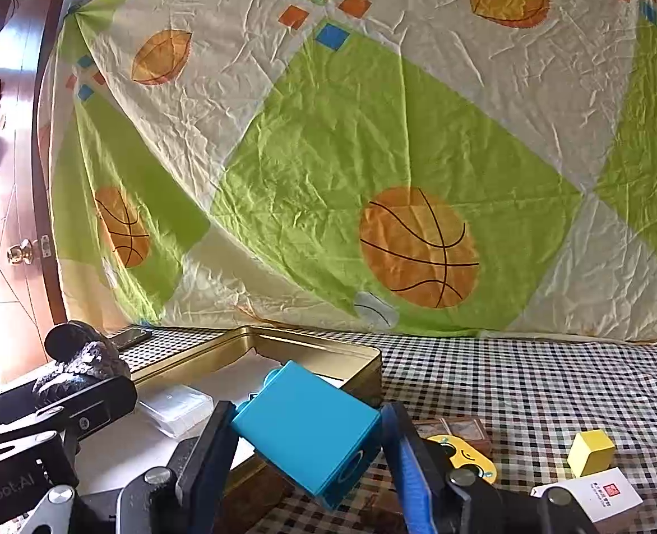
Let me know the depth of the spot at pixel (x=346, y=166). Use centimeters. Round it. about 43 cm
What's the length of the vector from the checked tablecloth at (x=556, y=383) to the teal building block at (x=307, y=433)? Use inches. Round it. about 14 in
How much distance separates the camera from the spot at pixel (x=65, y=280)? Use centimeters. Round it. about 59 cm
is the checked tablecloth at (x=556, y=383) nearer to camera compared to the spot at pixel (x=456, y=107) yes
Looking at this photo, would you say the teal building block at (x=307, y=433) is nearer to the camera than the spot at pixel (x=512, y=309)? yes
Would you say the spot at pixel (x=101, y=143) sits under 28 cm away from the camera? no
